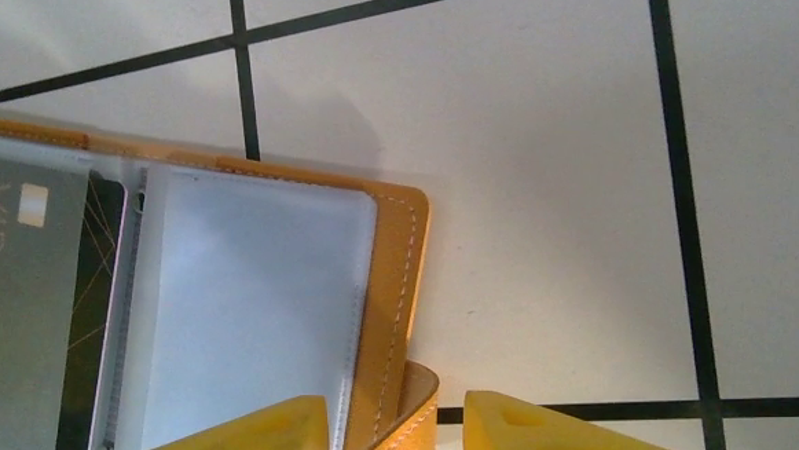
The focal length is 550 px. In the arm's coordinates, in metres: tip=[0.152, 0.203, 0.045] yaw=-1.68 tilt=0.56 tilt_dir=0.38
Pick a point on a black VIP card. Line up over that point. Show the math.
Black VIP card: at (26, 291)
Going straight down, the gripper lands at: (436, 373)
Offset right in the picture ≈ -0.112 m
Offset up in the picture ≈ 0.020 m
Picture right, in the arm's axes = (cos(yaw), sin(yaw)) = (cos(-1.68), sin(-1.68)) = (-0.109, -0.994)
Picture up, in the arm's axes = (-sin(yaw), cos(yaw)) = (0.994, -0.109)
Move = offset right · picture right + offset up · picture up = -0.112 · (-0.109, -0.994) + 0.020 · (0.994, -0.109) = (0.032, 0.109) m
Target = tip + move = (0.152, 0.203) + (0.032, 0.109) = (0.184, 0.312) m
Distance to move = √(0.032² + 0.109²) = 0.114 m
Lined up before moving (within 0.02 m)? 0.114 ≥ 0.02, so no
